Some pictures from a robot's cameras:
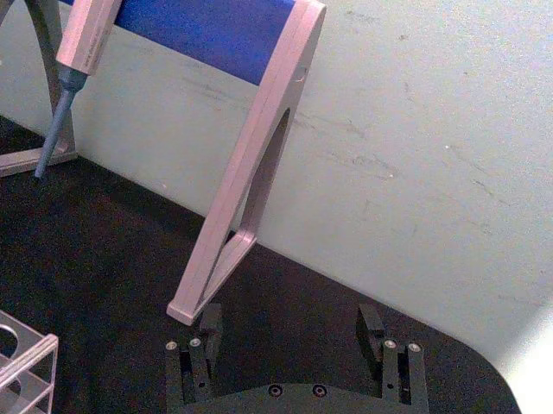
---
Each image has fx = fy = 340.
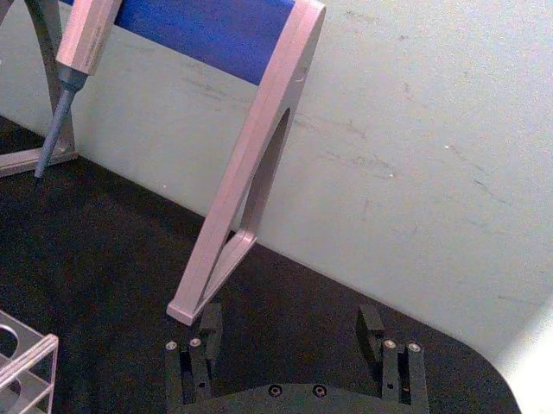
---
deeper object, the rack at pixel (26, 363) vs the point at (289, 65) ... The point at (289, 65)
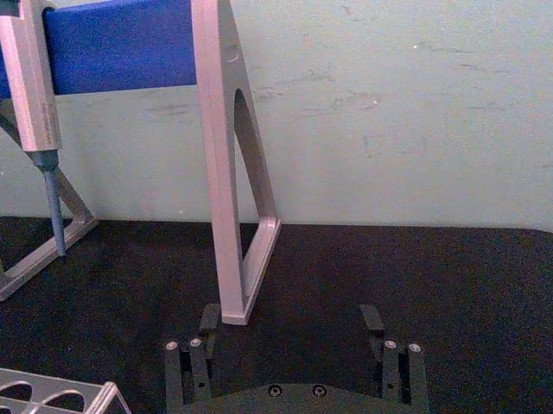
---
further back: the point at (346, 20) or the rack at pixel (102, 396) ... The point at (346, 20)
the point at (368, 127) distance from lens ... 377 millimeters
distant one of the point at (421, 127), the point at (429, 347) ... The point at (421, 127)
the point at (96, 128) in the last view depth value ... 450 millimeters
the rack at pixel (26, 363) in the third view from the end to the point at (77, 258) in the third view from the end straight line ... 184 millimeters
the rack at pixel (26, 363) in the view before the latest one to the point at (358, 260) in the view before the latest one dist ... 351 millimeters
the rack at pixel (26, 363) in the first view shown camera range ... 153 millimeters
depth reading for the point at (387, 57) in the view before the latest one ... 342 millimeters
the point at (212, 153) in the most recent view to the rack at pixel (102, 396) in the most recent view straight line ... 174 millimeters
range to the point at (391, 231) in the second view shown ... 404 millimeters
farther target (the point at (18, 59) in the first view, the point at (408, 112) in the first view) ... The point at (18, 59) in the first view
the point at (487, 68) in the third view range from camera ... 329 millimeters
